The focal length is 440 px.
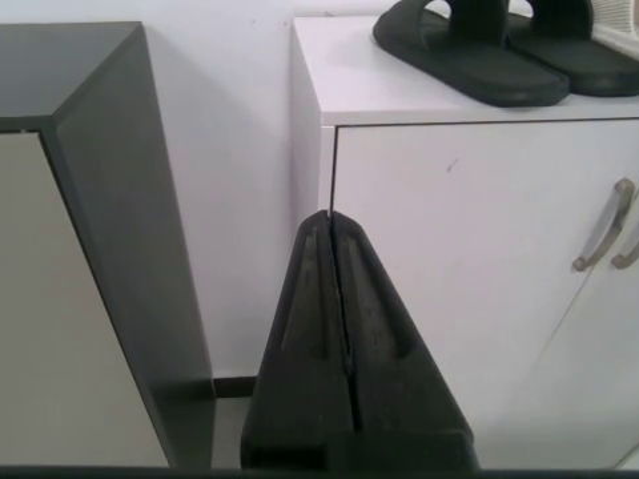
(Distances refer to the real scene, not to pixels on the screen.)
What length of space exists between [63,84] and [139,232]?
163mm

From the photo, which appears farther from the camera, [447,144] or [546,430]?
[546,430]

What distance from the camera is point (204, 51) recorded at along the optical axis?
1.536 ft

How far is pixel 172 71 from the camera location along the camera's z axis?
479 millimetres

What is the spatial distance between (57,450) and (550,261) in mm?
590

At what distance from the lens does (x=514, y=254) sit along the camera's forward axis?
36.8 centimetres

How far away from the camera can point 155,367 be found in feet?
1.570

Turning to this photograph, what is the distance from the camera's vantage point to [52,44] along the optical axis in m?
0.367

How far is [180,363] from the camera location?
1.936 ft

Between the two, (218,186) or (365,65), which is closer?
(365,65)

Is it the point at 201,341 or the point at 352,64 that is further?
the point at 201,341

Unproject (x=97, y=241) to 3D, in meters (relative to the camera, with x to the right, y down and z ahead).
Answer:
(-0.172, 0.002, 0.327)

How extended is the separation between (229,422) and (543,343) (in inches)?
24.74

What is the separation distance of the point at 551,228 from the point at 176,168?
42.7 cm

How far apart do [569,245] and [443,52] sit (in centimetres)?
18.7

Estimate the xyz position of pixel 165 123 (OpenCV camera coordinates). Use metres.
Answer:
(-0.186, -0.141, 0.516)

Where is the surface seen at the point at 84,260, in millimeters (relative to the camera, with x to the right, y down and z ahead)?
(-182, 16, 326)

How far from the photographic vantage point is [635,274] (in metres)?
0.395

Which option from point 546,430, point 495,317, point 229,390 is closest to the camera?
point 495,317

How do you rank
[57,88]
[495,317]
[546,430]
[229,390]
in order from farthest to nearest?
[229,390] > [546,430] > [495,317] > [57,88]

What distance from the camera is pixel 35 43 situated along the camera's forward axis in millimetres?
369

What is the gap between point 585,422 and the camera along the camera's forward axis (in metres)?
0.599

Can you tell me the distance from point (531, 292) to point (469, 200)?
13.4 cm
